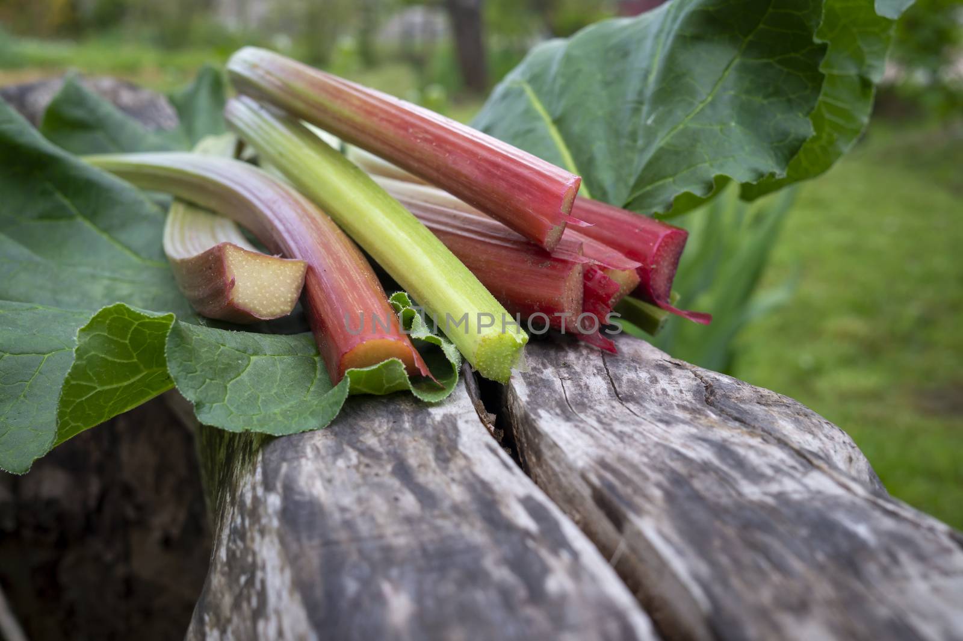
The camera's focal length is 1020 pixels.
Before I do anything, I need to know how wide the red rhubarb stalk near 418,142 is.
2.9 centimetres
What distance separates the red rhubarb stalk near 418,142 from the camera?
49.5 centimetres
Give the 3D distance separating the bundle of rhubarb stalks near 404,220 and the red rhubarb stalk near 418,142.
3.9 centimetres
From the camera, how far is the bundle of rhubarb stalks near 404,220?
49.1 centimetres
